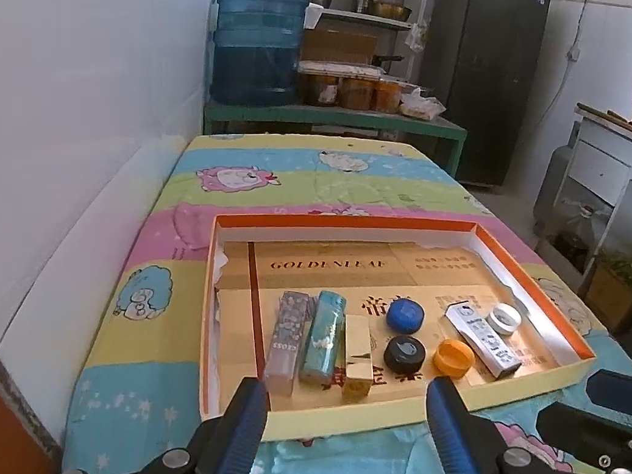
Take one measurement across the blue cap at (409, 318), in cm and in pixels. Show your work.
True size ≈ 3.0 cm
Edge pixels: (387, 311), (422, 322)
Size in the image = √((422 - 387)² + (322 - 311)²) = 37 px
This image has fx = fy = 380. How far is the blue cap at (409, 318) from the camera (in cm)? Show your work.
Depth = focal length × true size / size in the image = 380 × 3.0 / 37 = 30.8 cm
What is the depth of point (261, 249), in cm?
36.4
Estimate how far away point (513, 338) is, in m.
0.31
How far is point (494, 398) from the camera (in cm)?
23.8
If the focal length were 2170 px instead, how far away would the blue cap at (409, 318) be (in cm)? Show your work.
Depth = focal length × true size / size in the image = 2170 × 3.0 / 37 = 175.9 cm
